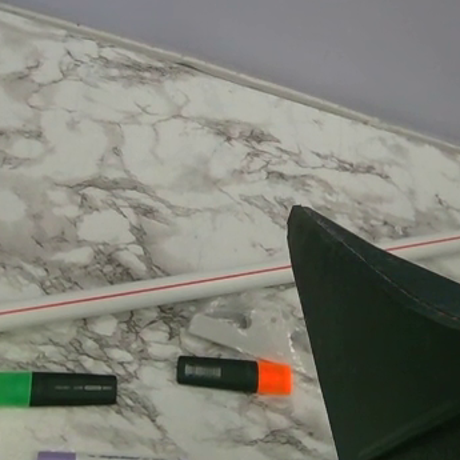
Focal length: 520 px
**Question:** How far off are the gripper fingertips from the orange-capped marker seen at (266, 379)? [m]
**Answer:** 0.385

